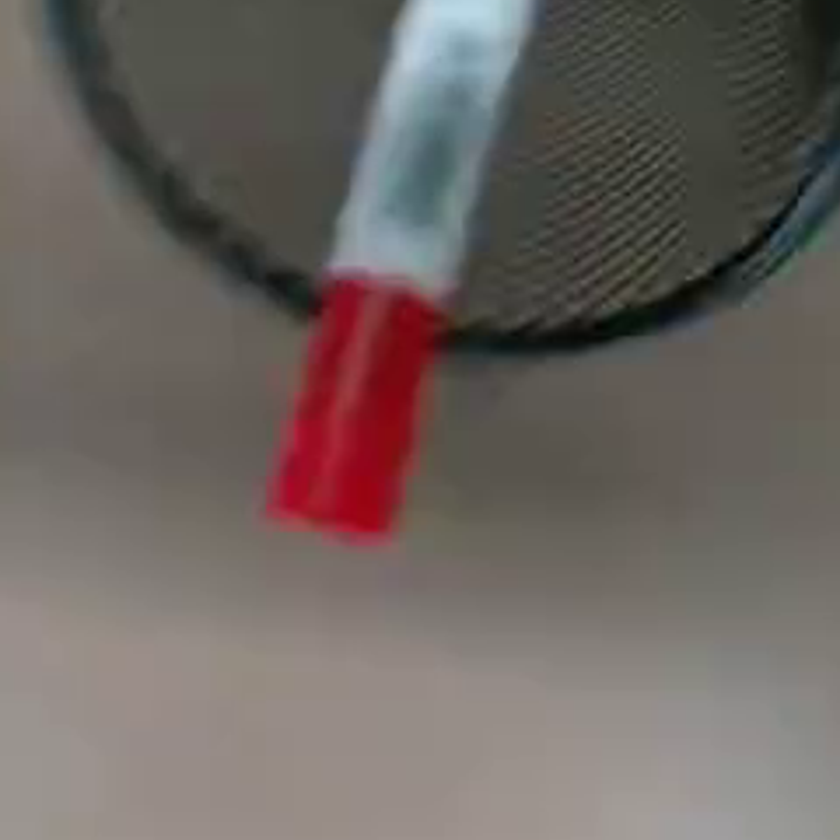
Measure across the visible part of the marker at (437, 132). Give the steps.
Actual size ≈ 1.9 cm
Endpoints: (367, 113), (492, 148)
Size in pixels = sqrt((492 - 367)^2 + (148 - 113)^2) = 130 px
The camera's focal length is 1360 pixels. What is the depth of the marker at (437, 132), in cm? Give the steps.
Depth = focal length * actual size / size in pixels = 1360 * 1.9 / 130 = 19.9 cm
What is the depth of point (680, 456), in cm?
32.8
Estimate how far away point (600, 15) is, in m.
0.24
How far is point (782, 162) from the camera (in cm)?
25.4
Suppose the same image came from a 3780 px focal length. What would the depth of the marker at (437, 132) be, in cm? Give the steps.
Depth = focal length * actual size / size in pixels = 3780 * 1.9 / 130 = 55.2 cm
